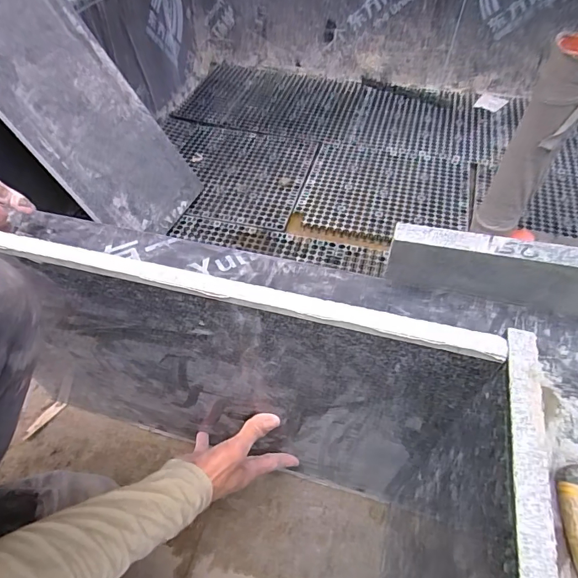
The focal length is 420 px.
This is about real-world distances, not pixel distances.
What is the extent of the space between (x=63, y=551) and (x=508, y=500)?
337 millimetres

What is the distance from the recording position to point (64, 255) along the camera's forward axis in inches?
14.13

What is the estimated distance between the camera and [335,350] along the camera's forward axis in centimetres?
35.1

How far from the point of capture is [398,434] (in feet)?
1.421

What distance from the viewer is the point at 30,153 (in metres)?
0.950

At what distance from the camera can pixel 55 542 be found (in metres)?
0.332

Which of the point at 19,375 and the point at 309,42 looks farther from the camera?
the point at 309,42

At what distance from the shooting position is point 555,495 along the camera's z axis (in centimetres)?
31.7

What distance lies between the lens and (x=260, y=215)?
1.328 meters

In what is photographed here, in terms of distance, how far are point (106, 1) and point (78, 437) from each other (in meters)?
1.315

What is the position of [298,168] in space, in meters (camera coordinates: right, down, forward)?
(0.030, -0.422, 1.500)

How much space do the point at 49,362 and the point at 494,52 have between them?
78.10 inches

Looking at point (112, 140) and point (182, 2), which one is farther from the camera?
point (182, 2)

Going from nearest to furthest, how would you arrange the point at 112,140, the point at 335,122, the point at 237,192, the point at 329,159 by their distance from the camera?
the point at 112,140, the point at 237,192, the point at 329,159, the point at 335,122

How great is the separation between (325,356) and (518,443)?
0.490ft

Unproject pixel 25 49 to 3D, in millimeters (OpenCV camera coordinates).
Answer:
(-630, -569, 976)

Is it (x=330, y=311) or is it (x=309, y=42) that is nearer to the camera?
(x=330, y=311)

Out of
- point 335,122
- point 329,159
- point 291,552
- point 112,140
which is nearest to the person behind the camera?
point 291,552

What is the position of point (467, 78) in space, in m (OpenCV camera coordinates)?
(0.752, -0.895, 1.898)

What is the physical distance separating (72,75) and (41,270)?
936mm

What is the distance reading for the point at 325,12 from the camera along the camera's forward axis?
1782 millimetres

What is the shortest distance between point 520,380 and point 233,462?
0.299m

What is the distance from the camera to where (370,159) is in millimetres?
1533
